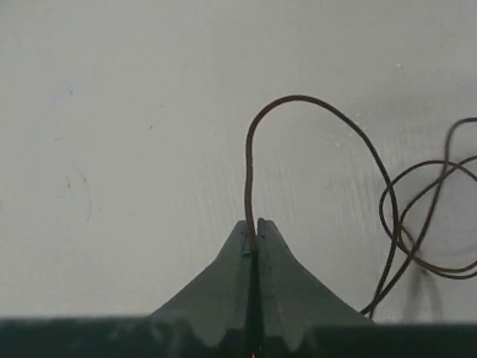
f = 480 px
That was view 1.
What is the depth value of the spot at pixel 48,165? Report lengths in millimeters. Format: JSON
{"answer_mm": 372}

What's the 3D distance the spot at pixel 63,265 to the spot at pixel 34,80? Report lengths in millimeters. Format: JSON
{"answer_mm": 145}

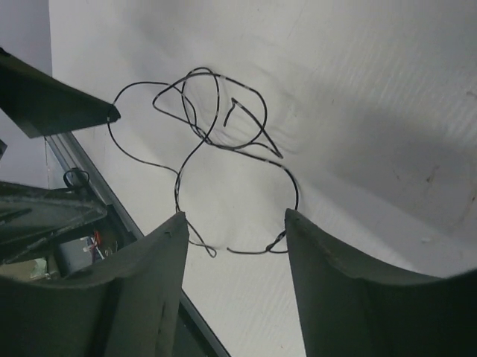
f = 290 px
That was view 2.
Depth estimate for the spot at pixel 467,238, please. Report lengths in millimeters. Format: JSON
{"answer_mm": 120}

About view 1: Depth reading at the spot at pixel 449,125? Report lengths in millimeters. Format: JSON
{"answer_mm": 243}

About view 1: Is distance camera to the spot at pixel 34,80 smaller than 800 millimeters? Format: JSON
{"answer": true}

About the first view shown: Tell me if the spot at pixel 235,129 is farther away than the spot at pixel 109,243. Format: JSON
{"answer": false}

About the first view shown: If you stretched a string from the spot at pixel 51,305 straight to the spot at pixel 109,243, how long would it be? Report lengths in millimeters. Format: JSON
{"answer_mm": 79}

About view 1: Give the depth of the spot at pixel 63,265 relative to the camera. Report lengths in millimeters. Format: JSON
{"answer_mm": 369}

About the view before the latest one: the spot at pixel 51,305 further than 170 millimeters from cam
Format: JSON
{"answer": true}

